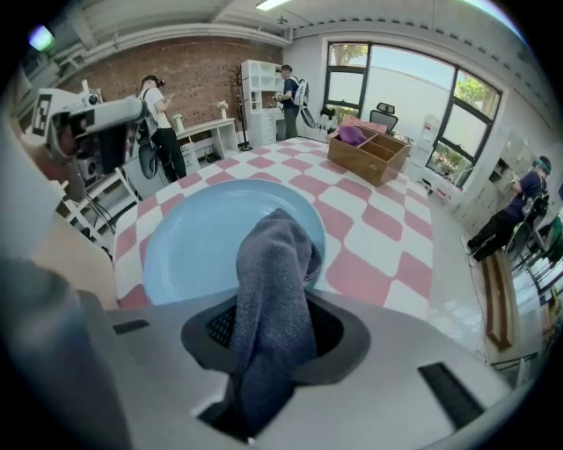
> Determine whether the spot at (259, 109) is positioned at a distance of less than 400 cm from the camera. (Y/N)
Y
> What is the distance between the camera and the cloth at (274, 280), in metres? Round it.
0.07 m
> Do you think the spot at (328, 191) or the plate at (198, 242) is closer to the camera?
The plate at (198, 242)
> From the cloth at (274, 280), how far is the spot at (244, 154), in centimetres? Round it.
48 cm
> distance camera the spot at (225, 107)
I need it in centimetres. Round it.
191 cm
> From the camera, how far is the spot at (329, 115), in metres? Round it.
2.58 m
